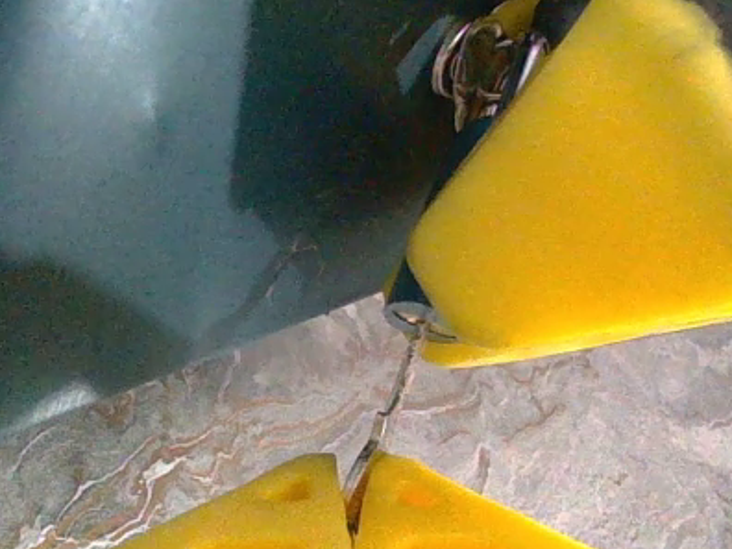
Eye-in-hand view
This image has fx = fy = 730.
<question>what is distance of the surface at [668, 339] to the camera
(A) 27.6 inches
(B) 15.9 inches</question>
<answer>(B)</answer>
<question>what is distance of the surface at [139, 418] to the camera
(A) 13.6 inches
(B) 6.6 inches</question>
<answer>(B)</answer>
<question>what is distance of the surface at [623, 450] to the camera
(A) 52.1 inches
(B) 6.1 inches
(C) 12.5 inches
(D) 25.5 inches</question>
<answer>(C)</answer>
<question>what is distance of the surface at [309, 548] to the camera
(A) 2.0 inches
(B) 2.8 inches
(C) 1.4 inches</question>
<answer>(B)</answer>
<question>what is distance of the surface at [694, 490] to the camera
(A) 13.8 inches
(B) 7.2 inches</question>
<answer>(A)</answer>
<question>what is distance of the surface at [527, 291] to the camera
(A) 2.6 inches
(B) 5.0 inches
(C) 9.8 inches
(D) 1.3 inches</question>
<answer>(A)</answer>
